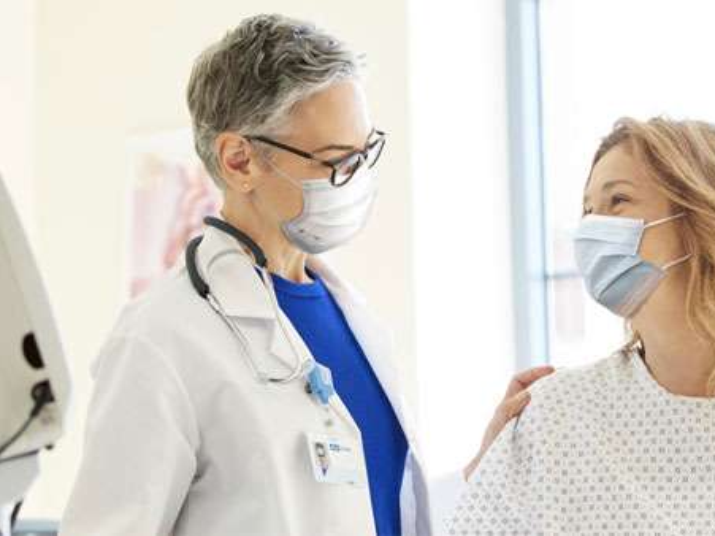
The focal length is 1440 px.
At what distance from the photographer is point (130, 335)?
1.58m

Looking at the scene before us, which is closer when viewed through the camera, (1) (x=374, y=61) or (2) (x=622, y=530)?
(2) (x=622, y=530)

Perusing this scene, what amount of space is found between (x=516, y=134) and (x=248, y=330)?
8.00ft

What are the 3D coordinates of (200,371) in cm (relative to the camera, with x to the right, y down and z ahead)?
(-17, 11, 158)

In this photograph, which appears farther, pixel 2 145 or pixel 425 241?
pixel 2 145

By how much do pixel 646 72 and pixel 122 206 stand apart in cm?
162

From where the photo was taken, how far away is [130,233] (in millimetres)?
4336

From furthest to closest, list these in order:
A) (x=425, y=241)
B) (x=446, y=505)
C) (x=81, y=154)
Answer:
(x=81, y=154) > (x=425, y=241) > (x=446, y=505)

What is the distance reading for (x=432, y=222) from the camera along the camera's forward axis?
12.3 feet

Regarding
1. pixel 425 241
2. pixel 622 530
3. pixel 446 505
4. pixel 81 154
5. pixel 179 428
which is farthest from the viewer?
pixel 81 154

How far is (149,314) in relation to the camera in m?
1.60

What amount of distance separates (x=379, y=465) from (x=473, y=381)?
2099 mm

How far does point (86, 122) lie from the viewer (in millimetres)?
4470

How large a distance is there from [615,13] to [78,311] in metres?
1.85

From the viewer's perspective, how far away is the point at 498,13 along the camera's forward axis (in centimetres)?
402

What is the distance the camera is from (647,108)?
12.3 feet

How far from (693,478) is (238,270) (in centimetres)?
67

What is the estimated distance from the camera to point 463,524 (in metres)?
1.98

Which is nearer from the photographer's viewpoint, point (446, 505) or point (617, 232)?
point (617, 232)

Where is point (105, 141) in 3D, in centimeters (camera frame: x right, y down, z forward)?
(-77, -38, 442)

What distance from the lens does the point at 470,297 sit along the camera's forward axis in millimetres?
3848

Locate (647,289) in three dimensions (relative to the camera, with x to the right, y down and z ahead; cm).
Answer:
(39, 3, 193)

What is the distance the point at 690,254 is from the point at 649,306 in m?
0.09
